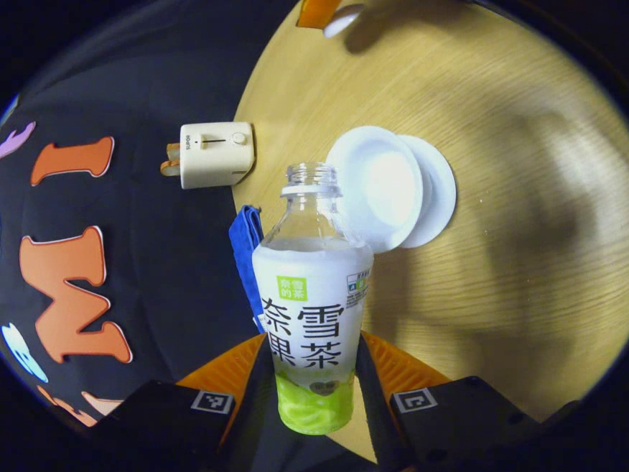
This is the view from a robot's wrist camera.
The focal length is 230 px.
- How far does the camera sit from the spot at (207, 82)?
- 0.505 m
- How far off is the spot at (457, 222) from whoever took this picture?
- 0.120 m
- Please report the distance between the lens and the spot at (232, 342).
- 0.465 m
- depth of the spot at (403, 77)
- 0.123 m
- Would you say the spot at (233, 216) sits under 1 m away from the camera? True or false?
- True
- Check whether the distance from the camera to the spot at (185, 270) exceeds 0.21 m. True or false?
- True
- Say the depth of the spot at (389, 392).
- 0.067 m
